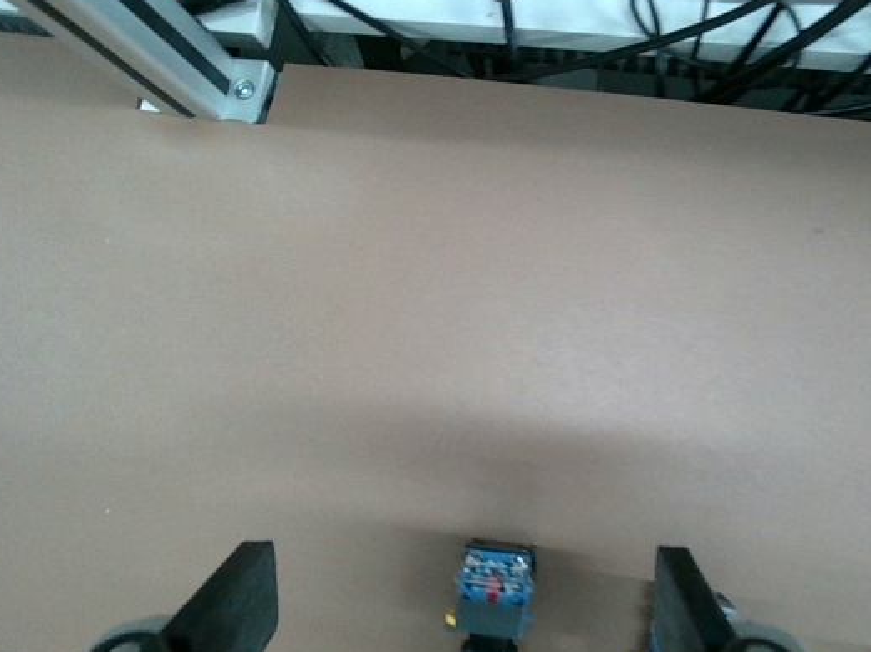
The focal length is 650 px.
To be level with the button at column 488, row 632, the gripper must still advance 5 in.
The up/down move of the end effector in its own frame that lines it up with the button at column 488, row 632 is 4 in down.
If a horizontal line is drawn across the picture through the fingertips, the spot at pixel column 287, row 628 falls below it.
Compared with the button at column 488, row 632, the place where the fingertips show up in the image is higher.
